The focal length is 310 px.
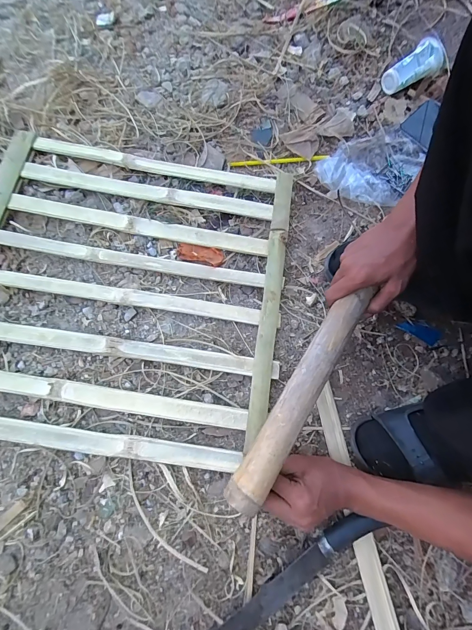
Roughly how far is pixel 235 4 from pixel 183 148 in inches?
17.35

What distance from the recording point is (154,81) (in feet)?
2.027

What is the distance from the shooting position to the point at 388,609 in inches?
14.98

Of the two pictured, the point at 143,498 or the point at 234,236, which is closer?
the point at 143,498

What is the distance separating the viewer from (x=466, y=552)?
29.7cm

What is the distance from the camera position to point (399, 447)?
404 millimetres

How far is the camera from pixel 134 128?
56.8 centimetres

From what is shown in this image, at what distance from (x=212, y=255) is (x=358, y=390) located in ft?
1.030

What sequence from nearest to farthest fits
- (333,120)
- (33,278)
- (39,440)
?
1. (39,440)
2. (33,278)
3. (333,120)

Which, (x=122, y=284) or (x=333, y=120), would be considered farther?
(x=333, y=120)

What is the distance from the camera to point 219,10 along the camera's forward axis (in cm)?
69.2

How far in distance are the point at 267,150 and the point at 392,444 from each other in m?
0.537

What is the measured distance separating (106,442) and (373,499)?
345mm

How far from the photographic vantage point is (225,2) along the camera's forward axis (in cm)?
69.4

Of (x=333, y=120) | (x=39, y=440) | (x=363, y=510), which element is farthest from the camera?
(x=333, y=120)

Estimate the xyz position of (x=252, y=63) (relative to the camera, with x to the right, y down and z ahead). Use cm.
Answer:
(3.5, -54.4, 64.9)

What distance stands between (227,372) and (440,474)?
11.66 inches

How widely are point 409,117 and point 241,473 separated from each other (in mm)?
703

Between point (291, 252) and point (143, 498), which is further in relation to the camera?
point (291, 252)

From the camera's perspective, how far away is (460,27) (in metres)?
0.651

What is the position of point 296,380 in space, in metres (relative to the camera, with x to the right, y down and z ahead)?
(0.073, 0.078, 0.370)

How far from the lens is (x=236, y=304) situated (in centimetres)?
49.7

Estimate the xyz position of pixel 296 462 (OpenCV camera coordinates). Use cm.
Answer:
(7.9, 19.2, 40.4)
